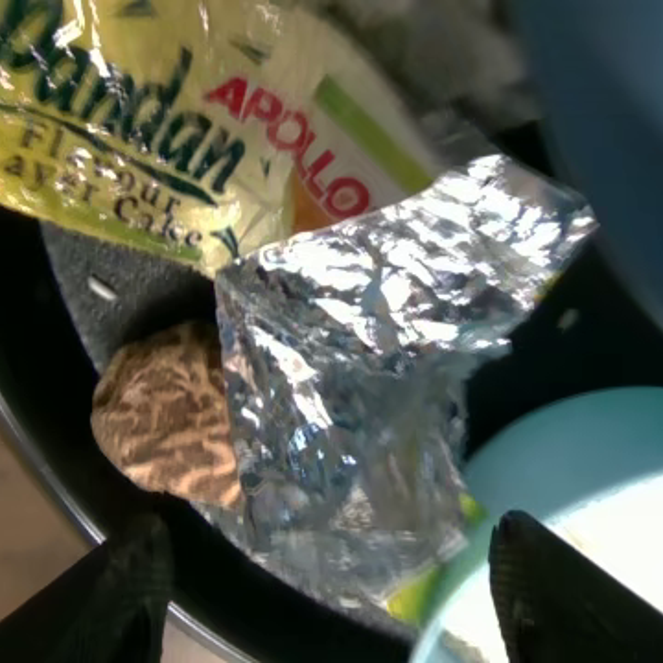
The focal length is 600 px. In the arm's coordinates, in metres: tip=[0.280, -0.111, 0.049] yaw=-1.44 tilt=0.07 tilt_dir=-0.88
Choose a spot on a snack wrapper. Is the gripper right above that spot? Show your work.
Snack wrapper: pixel (186, 127)
Going straight down, the gripper lands at: (322, 461)
Offset right in the picture ≈ -0.021 m
Offset up in the picture ≈ 0.060 m
Picture right, in the arm's axes = (cos(yaw), sin(yaw)) = (cos(-1.44), sin(-1.44)) = (0.130, -0.991)
Picture up, in the arm's axes = (-sin(yaw), cos(yaw)) = (0.991, 0.130)
Move = offset right * picture right + offset up * picture up = -0.021 * (0.130, -0.991) + 0.060 * (0.991, 0.130) = (0.057, 0.029) m
New position = tip + move = (0.280, -0.111) + (0.057, 0.029) = (0.337, -0.082) m
Distance to move = sqrt(0.057^2 + 0.029^2) = 0.064 m
Lined up (within 0.02 m)? 0.064 >= 0.02, so no
